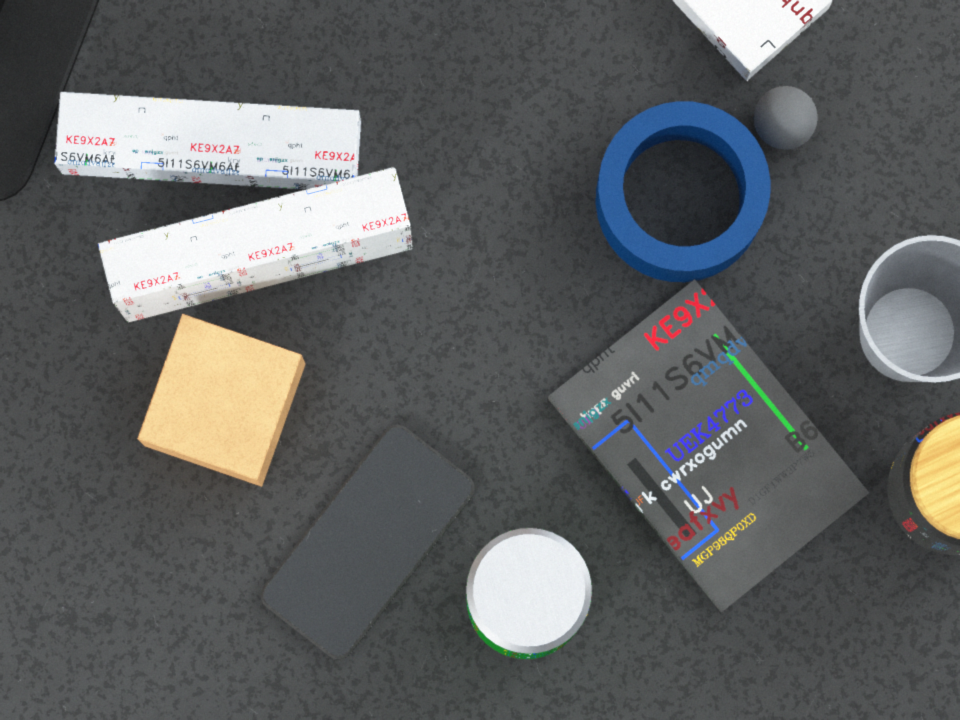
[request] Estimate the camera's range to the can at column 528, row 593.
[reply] 194 centimeters
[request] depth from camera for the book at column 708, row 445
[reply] 205 centimeters
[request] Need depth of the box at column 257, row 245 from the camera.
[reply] 199 centimeters
